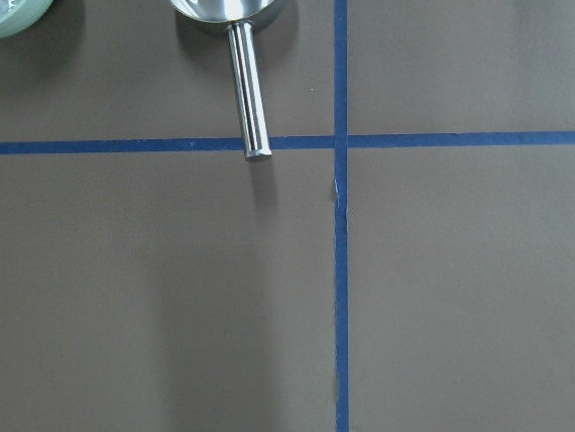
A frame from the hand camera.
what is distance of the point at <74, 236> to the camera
14.9 inches.
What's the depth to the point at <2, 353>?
15.1 inches.
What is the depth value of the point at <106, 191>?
14.9 inches.
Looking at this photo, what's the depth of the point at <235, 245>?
14.6 inches.
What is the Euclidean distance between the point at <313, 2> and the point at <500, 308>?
11.0 inches.
